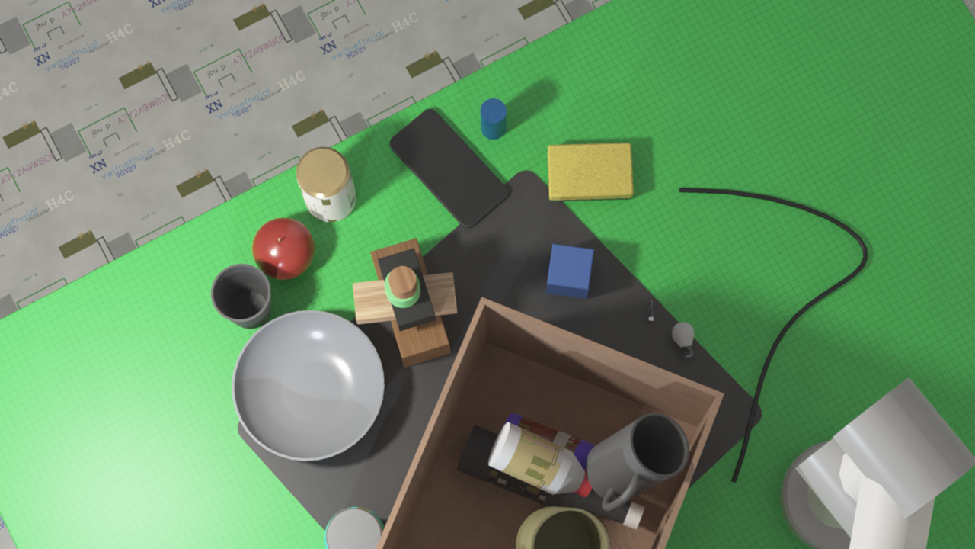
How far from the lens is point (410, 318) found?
2.269 m

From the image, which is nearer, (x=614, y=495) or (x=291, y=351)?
(x=614, y=495)

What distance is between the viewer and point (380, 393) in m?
2.321

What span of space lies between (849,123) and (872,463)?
0.607 meters

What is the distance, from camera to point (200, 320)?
2.393 metres

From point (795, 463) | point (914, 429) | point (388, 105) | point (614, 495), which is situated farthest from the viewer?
point (388, 105)

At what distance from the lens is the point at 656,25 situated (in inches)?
97.80

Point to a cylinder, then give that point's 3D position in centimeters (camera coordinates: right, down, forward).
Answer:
(493, 119), at (0.7, -19.7, 238.2)

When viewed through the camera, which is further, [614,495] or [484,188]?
[484,188]

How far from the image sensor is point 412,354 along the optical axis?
231.7 cm

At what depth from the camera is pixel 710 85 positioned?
8.083 ft

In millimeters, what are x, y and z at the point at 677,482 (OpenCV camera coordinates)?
(232, 254, 2287)

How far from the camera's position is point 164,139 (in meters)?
3.235

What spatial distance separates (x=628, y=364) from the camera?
2166 mm

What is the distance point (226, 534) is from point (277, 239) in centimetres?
37.2

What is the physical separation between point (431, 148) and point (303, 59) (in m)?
0.894

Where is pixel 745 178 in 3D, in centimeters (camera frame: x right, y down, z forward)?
(33.5, -12.4, 243.3)

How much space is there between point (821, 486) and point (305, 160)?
0.740 metres
